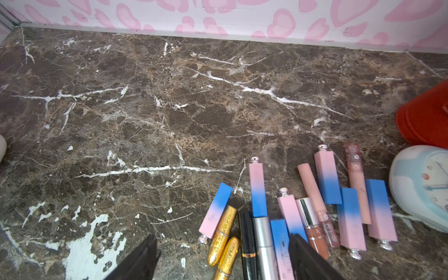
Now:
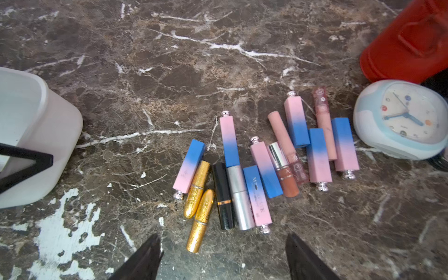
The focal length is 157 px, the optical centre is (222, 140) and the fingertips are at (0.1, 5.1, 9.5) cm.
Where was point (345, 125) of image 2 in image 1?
[381, 189]
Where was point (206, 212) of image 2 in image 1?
[230, 263]
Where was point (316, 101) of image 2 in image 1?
[349, 157]
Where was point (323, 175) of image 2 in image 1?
[357, 241]
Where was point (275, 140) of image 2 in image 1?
[304, 194]
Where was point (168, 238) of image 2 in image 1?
out of view
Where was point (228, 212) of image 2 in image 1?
[253, 267]
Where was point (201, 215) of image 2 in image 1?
[224, 266]
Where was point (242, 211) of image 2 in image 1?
[267, 269]
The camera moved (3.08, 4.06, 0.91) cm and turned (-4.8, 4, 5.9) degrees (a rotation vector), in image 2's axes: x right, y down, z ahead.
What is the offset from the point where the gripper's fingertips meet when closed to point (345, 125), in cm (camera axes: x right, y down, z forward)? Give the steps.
In image 1: (381, 189)
Lens distortion: small, but non-square pixels can throw off triangulation
Depth by eye ≈ 22.2 cm
Right of the camera ≈ 17.5 cm
Down from the camera ≈ -1.9 cm
Offset = (right, down, depth) - fingertips = (17.5, -1.9, 22.2) - (0.1, 5.1, 9.5) = (17.4, -7.0, 12.7) cm
Between the fingers? no
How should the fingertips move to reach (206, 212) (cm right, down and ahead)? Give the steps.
In image 1: (230, 263)
Lens distortion: small, but non-square pixels can throw off triangulation
Depth by eye ≈ 20.5 cm
Right of the camera ≈ -2.1 cm
Down from the camera ≈ 8.8 cm
Offset = (right, down, depth) - fingertips = (-2.1, 8.8, 20.5) - (0.1, 5.1, 9.5) = (-2.2, 3.7, 11.0) cm
Between the fingers? no
